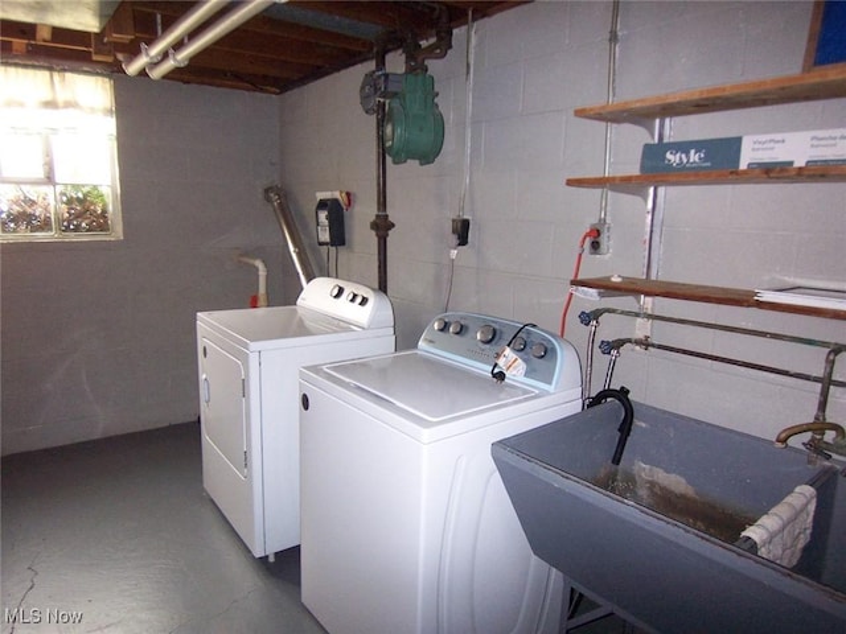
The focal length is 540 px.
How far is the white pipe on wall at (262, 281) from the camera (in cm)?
348.4
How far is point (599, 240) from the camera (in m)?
1.827
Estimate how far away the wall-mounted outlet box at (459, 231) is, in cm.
233.8
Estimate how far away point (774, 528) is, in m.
1.096
